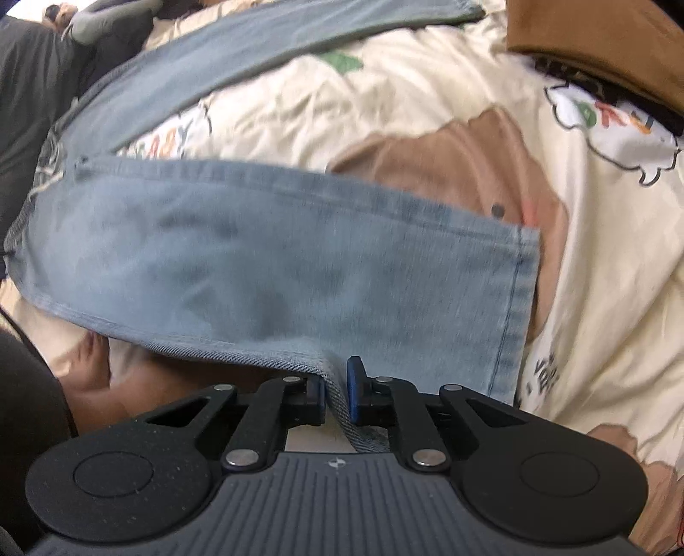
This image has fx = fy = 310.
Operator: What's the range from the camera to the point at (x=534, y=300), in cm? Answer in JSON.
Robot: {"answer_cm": 19}
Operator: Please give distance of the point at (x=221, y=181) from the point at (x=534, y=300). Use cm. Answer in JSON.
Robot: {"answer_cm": 29}
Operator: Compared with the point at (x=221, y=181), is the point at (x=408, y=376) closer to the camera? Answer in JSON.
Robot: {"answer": true}
